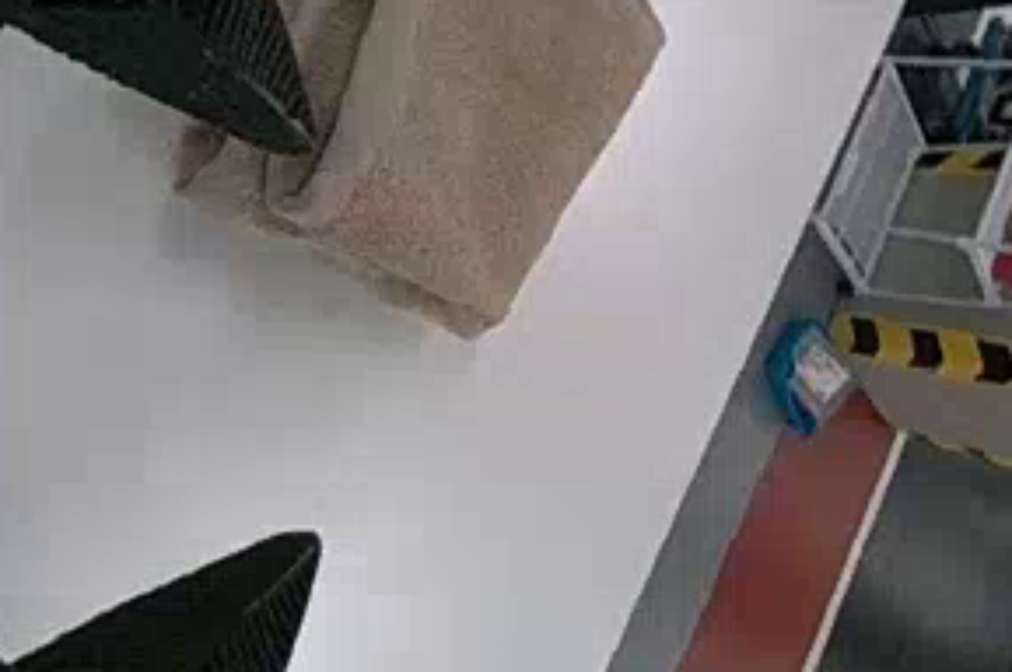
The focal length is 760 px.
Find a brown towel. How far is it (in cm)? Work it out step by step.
Pixel: (509, 47)
Edge pixels: (294, 11), (587, 170)
Span in pixels = sqrt((587 - 294)^2 + (170 - 11)^2) = 333 px
Physical span: about 12.7 cm
Distance = focal length * physical span / span in pixels = 760 * 12.7 / 333 = 29.0 cm
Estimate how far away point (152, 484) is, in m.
0.271
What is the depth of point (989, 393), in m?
2.211
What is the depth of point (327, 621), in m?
0.333
